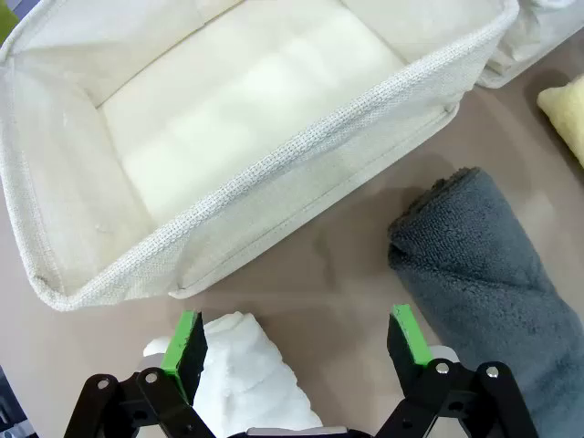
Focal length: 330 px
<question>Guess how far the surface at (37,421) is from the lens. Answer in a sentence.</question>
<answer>The camera sees the surface at (37,421) at a depth of 0.26 meters.</answer>
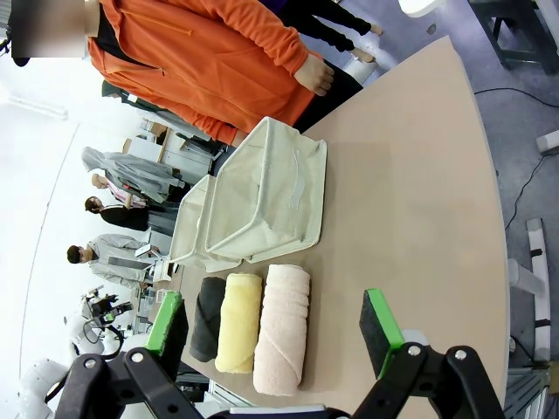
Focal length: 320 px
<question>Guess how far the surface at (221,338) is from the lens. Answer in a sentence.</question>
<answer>The camera sees the surface at (221,338) at a depth of 0.62 meters.</answer>
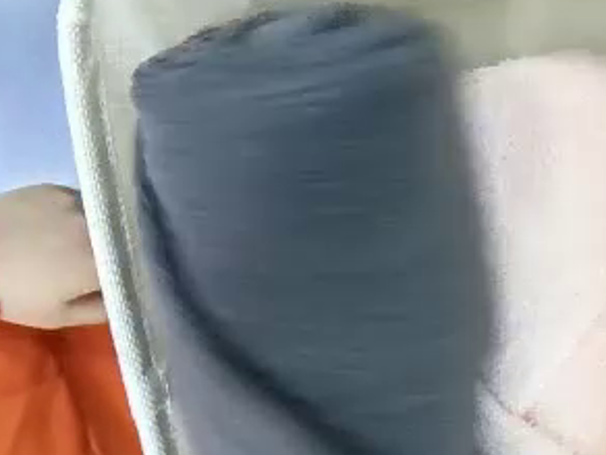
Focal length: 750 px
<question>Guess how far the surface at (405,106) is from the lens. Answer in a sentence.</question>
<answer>The camera sees the surface at (405,106) at a depth of 0.18 meters.</answer>
